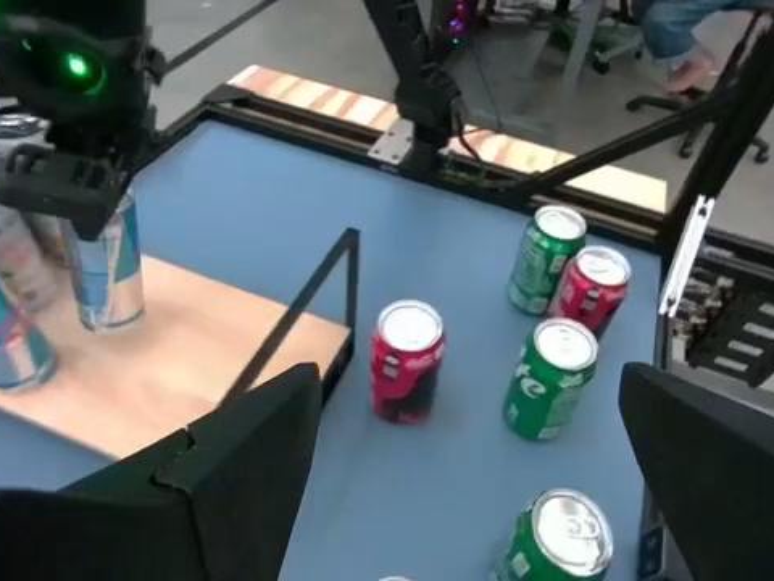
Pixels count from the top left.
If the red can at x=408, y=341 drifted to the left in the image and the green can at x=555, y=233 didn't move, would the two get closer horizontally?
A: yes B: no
B
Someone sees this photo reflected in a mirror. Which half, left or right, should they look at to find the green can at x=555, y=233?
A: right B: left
B
